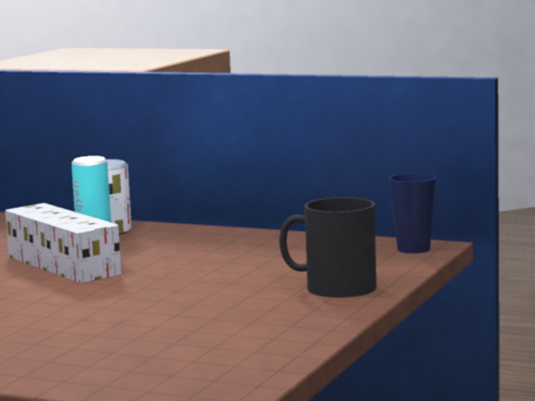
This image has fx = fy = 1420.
Q1. Depth of the mug located at (336, 246) from the viewer?
A: 10.7 feet
B: 5.9 feet
A1. B

Q2. From where this photo was taken, how far away is the spot at (487, 317)?
A: 7.2 feet
B: 5.0 feet
A2. A

Q3. What distance separates the box located at (63, 242) from the camera?
A: 6.4 feet
B: 1.6 feet
C: 0.8 feet
D: 3.2 feet
A3. A

